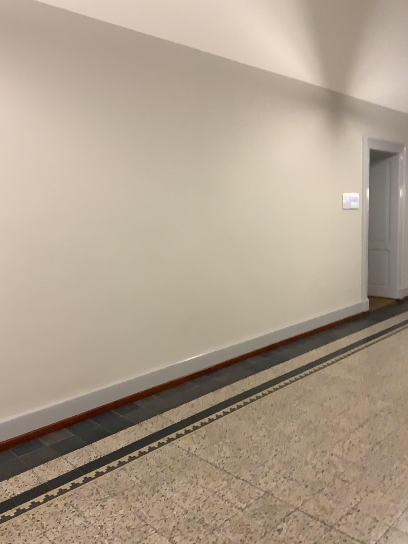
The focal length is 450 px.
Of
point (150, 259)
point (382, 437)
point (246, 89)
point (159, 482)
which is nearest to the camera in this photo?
point (159, 482)

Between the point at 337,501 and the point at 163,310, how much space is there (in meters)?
2.12

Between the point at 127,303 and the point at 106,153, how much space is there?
1220mm

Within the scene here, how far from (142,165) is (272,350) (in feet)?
8.20

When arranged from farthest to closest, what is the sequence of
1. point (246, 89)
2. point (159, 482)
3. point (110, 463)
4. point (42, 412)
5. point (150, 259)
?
1. point (246, 89)
2. point (150, 259)
3. point (42, 412)
4. point (110, 463)
5. point (159, 482)

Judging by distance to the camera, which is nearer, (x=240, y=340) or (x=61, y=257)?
(x=61, y=257)

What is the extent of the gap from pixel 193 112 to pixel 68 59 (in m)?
1.26

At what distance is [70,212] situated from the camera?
10.9 ft

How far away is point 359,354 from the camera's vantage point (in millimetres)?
4695

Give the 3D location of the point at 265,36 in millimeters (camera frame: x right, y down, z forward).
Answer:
(650, -2392, 4691)

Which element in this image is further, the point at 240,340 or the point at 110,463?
the point at 240,340

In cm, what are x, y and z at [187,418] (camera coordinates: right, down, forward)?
(-12, 114, 338)

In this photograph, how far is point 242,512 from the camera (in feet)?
7.66

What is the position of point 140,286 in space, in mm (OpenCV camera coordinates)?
(-532, 177, 3818)

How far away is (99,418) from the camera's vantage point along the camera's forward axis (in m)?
3.41

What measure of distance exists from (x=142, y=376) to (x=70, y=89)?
2.34m

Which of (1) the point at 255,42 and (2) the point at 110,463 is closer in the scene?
(2) the point at 110,463

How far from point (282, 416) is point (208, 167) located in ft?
7.61

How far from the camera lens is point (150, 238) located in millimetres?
3867

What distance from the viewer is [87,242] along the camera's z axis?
3.43 m

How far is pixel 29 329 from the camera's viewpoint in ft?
10.3

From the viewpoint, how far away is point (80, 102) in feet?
10.9

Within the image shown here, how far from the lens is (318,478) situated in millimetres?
2600
